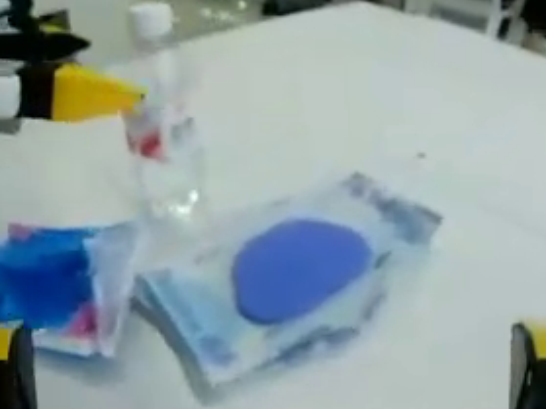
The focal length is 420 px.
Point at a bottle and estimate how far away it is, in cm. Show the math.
Location: (161, 128)
Opposite edges: (125, 118), (187, 107)
Size in the image = √((187 - 125)² + (118 - 107)²) = 63 px
True size ≈ 5.0 cm
Distance from the camera = focal length · true size / size in the image = 420 · 5.0 / 63 = 33.3 cm
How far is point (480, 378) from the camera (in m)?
0.206
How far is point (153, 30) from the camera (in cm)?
28.5
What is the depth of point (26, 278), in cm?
24.2
